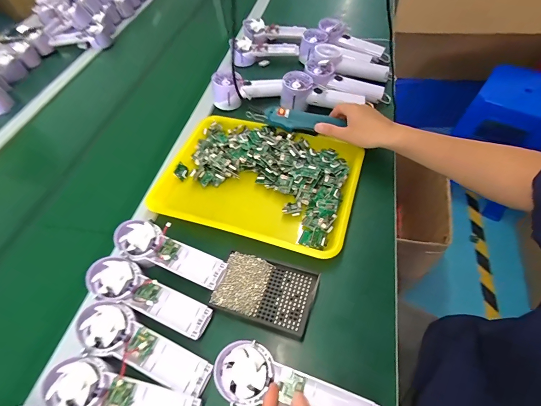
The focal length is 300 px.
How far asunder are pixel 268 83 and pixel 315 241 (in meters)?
0.39

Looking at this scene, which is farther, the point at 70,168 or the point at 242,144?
the point at 70,168

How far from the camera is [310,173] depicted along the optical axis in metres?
0.50

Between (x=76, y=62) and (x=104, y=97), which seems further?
(x=104, y=97)

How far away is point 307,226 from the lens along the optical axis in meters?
0.48

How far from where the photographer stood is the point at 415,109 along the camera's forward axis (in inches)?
58.09

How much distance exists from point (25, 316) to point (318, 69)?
1.05 meters

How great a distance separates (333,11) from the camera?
114.5 centimetres

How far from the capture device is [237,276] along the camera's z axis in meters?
0.42

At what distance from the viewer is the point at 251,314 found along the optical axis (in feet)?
1.31

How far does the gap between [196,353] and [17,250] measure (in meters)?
0.84

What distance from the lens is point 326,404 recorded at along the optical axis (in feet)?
1.05

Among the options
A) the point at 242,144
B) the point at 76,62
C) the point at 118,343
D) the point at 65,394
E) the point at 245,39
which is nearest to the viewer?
the point at 65,394

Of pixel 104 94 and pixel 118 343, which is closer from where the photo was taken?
pixel 118 343

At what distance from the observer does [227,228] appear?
1.532ft

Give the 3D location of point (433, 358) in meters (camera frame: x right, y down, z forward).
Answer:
(0.242, 0.231, 0.446)

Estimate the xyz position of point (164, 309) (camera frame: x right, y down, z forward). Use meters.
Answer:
(-0.146, 0.146, 0.412)

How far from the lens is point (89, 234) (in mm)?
1032

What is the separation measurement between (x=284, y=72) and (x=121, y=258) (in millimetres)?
608

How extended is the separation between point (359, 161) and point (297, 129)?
12.8 centimetres

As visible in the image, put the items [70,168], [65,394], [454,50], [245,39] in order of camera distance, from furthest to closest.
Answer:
[454,50]
[70,168]
[245,39]
[65,394]

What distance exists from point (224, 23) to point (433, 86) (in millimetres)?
1095

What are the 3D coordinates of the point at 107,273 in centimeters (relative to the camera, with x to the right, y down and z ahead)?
(-22.4, 9.7, 41.5)
